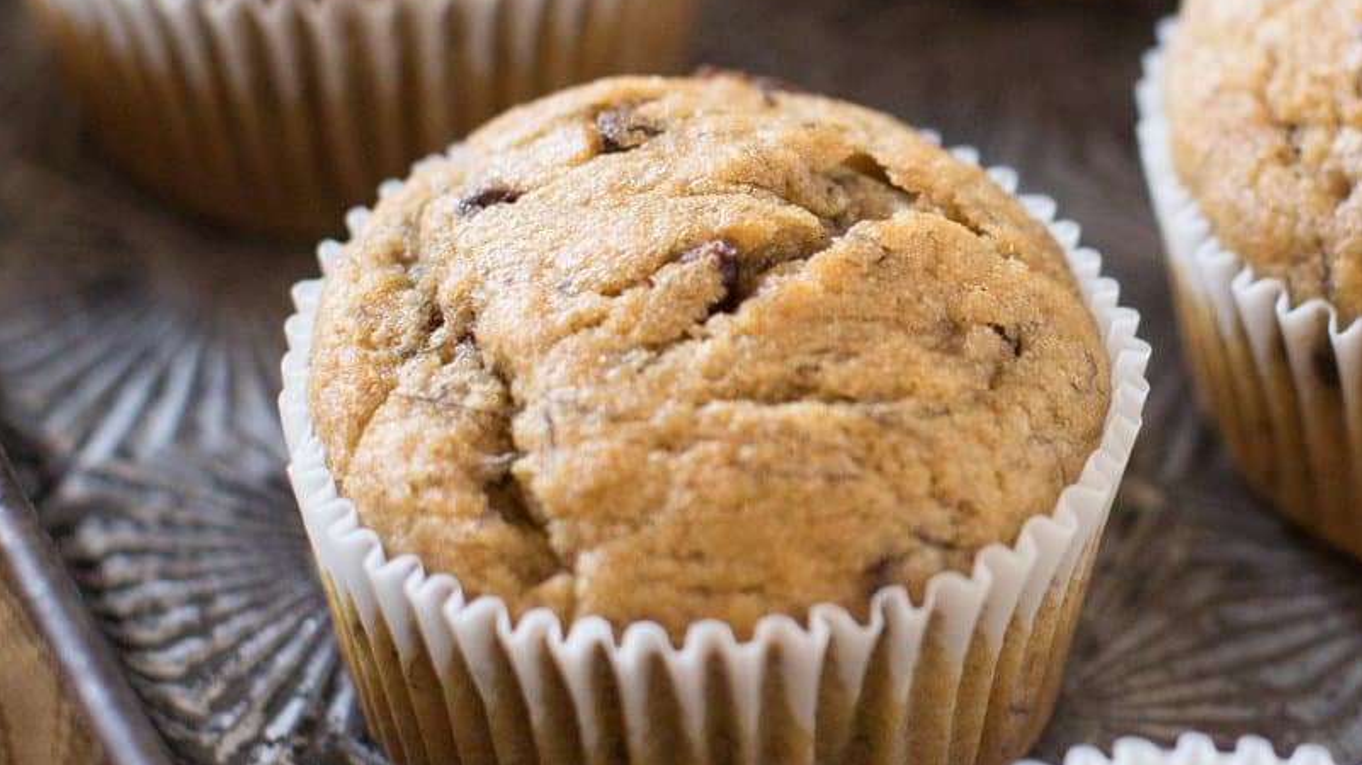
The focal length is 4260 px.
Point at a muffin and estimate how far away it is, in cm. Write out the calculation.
Location: (704, 471)
Edges: (330, 587), (1140, 349)
Apparent span = sqrt((1140 - 330)^2 + (587 - 349)^2) = 844 px
True span: about 6.9 cm
Distance from the camera = focal length * true span / apparent span = 4260 * 6.9 / 844 = 34.8 cm
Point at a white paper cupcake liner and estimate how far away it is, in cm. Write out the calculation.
Location: (709, 699)
Edges: (373, 721), (1077, 614)
Apparent span = sqrt((1077 - 373)^2 + (721 - 614)^2) = 712 px
True span: about 5.9 cm
Distance from the camera = focal length * true span / apparent span = 4260 * 5.9 / 712 = 35.3 cm
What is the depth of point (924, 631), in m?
0.34
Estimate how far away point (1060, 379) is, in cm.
35.7
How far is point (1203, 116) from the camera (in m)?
0.39
